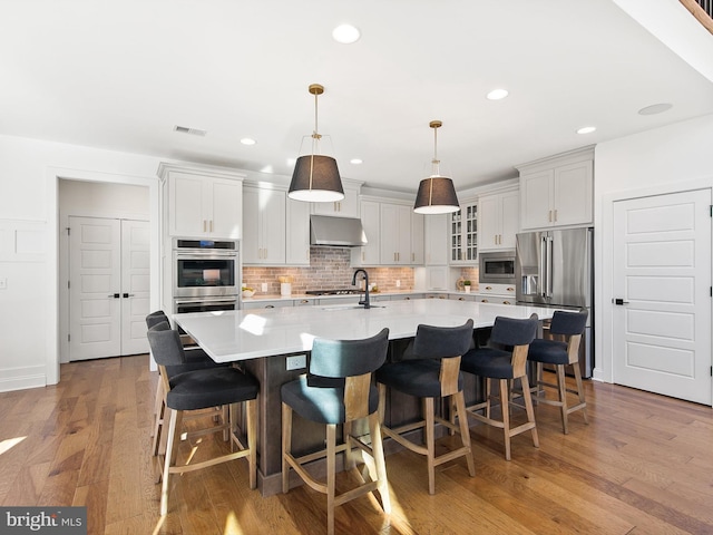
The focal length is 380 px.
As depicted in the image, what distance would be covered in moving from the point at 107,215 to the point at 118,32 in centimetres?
390

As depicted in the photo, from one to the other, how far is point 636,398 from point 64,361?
682cm

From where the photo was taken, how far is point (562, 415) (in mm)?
2885

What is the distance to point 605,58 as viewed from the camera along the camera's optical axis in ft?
8.13

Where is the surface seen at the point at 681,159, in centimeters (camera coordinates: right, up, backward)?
(307, 102, -357)

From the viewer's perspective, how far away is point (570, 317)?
2.92 metres

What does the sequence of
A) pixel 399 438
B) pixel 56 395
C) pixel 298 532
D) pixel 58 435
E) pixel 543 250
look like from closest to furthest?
1. pixel 298 532
2. pixel 399 438
3. pixel 58 435
4. pixel 56 395
5. pixel 543 250

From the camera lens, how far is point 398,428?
2.60 metres

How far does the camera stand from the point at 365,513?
1949 mm

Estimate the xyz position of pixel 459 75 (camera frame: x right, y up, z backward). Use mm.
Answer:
(738, 1376, -2707)

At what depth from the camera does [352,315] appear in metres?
3.04

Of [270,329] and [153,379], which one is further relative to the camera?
[153,379]

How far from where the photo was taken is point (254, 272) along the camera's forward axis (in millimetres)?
5484

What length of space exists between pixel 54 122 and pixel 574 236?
18.1 ft

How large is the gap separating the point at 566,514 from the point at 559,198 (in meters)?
3.62

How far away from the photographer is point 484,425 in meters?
3.05

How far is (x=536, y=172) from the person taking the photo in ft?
15.8

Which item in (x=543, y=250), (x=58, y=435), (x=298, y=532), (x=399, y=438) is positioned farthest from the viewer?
(x=543, y=250)

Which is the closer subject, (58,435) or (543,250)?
(58,435)

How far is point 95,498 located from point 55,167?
3.71 metres

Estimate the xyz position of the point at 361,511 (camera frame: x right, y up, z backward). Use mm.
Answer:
(26, -1267, -1969)

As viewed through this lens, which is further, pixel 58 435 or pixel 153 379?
pixel 153 379

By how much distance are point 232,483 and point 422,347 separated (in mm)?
1372
